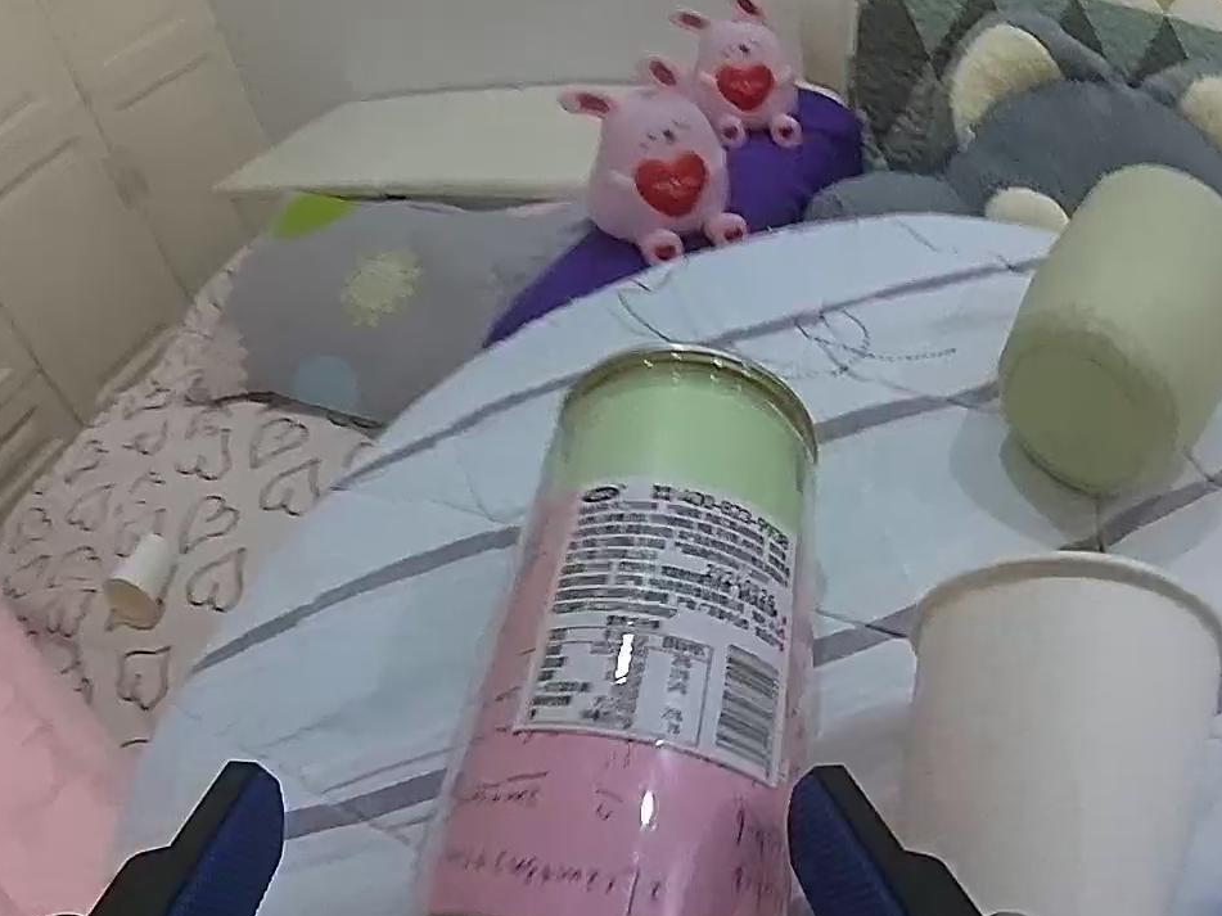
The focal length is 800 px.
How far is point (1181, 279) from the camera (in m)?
0.16
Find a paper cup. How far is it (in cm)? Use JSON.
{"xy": [1054, 720], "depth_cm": 10.8}
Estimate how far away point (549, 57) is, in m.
1.16
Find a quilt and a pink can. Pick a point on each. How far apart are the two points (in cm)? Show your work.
Quilt: pixel (416, 514), depth ≈ 25.0 cm
Pink can: pixel (649, 707), depth ≈ 12.2 cm
Gap in the image plane ≈ 6.8 cm
Depth gap = 25.0 − 12.2 = 12.8 cm
Straight-line distance = √(gap in the image plane² + depth gap²) = √(6.8² + 12.8²) = 14.5 cm
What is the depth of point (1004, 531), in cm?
19.8
